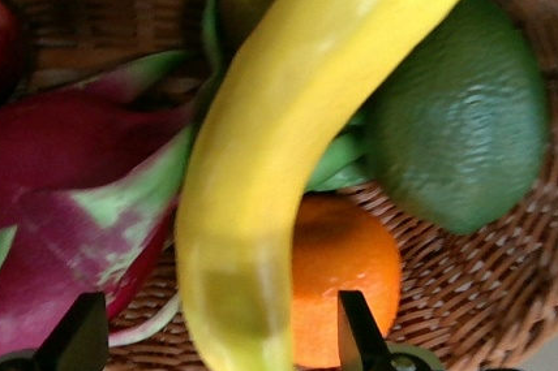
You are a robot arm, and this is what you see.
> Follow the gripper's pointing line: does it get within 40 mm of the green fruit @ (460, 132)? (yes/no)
no
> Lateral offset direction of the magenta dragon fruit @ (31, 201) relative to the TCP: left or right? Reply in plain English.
From the hand's current position, the magenta dragon fruit @ (31, 201) is to the left.
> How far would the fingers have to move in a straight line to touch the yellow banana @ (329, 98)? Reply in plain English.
From the end effector fingertips to the yellow banana @ (329, 98) it is 77 mm.
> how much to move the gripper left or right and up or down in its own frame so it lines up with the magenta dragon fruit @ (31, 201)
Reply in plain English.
In gripper coordinates, pointing the fingers straight at the magenta dragon fruit @ (31, 201) calls for a shift of 65 mm to the left and 33 mm up.
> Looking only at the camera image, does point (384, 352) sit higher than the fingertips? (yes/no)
No.
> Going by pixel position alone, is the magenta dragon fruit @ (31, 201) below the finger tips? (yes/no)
No.
